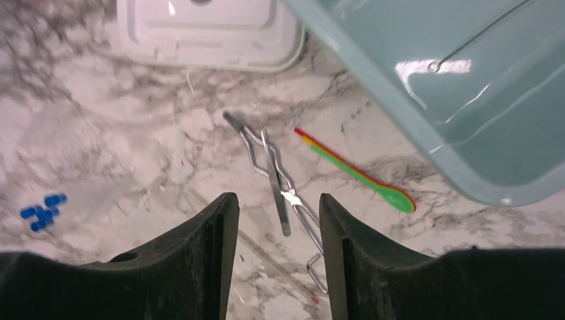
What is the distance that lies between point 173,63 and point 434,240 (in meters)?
0.334

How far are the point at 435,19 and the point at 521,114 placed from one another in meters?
0.112

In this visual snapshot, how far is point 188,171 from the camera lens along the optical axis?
362mm

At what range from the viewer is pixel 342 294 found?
3.36 inches

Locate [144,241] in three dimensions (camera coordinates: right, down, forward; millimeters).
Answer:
(-183, 109, 399)

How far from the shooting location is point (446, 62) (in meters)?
0.267

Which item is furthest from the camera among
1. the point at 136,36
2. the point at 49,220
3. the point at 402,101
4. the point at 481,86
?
the point at 49,220

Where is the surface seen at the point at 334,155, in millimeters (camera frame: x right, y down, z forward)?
(54, -5, 311)

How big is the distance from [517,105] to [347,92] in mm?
149

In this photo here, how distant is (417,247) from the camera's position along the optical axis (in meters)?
0.306

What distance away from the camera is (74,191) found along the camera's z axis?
0.415 m

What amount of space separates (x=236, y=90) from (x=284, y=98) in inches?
2.16

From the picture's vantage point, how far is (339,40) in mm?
156

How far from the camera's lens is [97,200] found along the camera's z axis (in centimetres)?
40.7

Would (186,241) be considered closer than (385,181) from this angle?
Yes

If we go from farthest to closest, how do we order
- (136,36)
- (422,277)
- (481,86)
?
(136,36), (481,86), (422,277)

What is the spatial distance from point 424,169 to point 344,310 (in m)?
0.245

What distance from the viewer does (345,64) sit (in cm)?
15.8

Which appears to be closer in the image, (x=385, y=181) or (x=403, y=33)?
(x=403, y=33)

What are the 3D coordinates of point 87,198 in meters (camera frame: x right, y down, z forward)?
(-0.266, 0.052, 0.411)

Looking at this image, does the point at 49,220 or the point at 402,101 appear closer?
the point at 402,101

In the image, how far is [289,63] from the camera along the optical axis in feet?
0.978

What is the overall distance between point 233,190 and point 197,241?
26.6 centimetres
